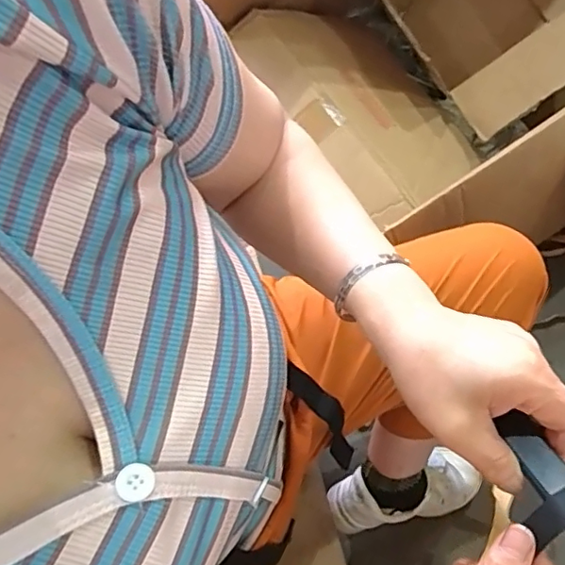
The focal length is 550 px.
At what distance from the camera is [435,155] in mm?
824

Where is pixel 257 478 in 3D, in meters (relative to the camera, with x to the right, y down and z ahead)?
(-0.011, 0.096, 0.271)

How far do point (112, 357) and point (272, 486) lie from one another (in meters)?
0.20

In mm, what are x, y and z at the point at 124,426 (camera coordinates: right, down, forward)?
(-64, 61, 241)

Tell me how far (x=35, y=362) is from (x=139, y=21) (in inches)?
5.23

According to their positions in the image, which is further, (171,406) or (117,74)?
(171,406)

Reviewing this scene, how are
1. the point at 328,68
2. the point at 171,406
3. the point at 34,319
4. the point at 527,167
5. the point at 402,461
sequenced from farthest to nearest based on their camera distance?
the point at 328,68 → the point at 527,167 → the point at 402,461 → the point at 171,406 → the point at 34,319

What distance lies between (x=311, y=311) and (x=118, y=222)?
321 mm

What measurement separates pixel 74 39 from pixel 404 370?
19.5cm

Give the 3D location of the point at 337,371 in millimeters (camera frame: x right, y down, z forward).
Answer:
(53, 83, 508)

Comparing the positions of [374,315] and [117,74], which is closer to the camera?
[117,74]

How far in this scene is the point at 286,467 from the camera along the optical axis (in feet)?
1.38

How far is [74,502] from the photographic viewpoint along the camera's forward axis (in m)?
0.22

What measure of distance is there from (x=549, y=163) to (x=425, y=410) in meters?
0.62

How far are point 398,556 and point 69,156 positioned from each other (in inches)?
31.09

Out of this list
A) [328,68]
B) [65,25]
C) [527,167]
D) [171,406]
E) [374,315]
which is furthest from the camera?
[328,68]

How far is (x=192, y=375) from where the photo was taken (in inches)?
9.91

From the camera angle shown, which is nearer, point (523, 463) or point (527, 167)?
point (523, 463)

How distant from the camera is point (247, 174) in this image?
349 millimetres

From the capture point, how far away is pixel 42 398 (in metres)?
0.23

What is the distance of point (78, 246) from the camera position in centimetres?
22.1

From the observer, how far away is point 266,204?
348 millimetres

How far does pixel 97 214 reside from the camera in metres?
0.22
